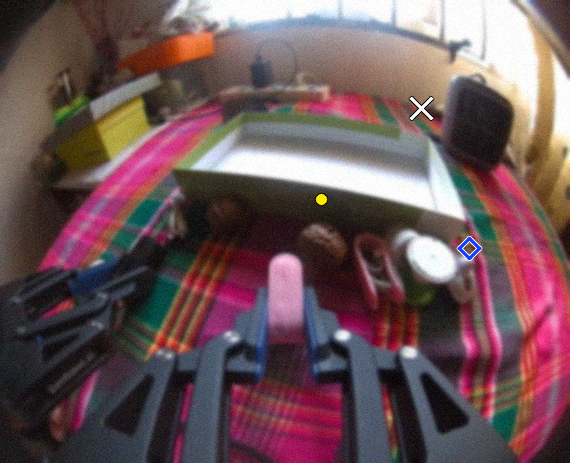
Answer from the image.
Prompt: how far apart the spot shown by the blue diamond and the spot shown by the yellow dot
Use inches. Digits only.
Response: 5.4

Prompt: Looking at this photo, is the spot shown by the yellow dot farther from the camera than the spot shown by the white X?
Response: no

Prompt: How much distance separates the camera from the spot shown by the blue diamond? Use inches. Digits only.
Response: 5.4

